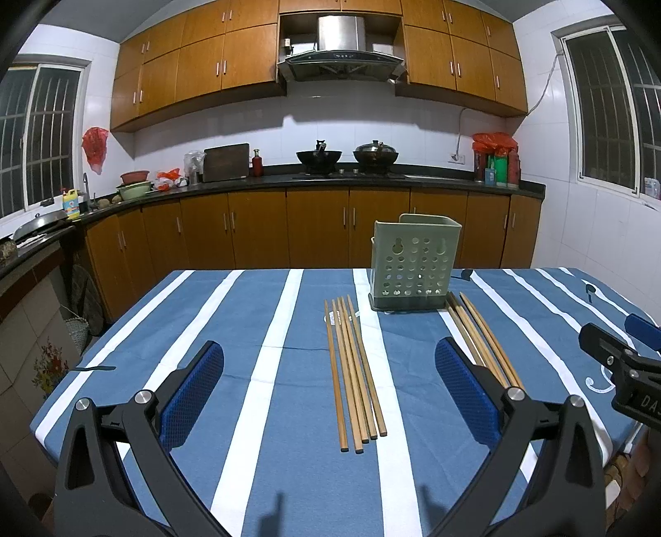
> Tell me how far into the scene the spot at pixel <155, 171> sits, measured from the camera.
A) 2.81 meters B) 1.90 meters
B)
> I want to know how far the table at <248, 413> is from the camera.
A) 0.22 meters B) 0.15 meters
A)
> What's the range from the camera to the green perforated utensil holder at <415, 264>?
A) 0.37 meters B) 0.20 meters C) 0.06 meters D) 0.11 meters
A)
